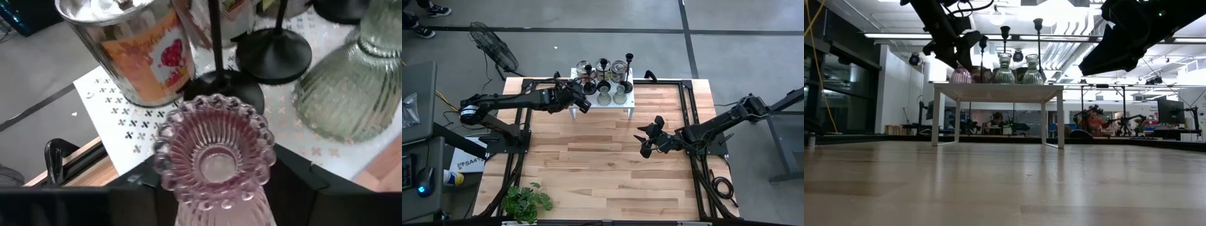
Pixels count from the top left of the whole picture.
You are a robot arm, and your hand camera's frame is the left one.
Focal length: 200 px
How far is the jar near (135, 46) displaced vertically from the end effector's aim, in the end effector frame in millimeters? 52mm up
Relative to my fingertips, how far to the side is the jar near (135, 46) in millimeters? 51mm to the left
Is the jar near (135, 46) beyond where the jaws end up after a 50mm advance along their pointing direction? no
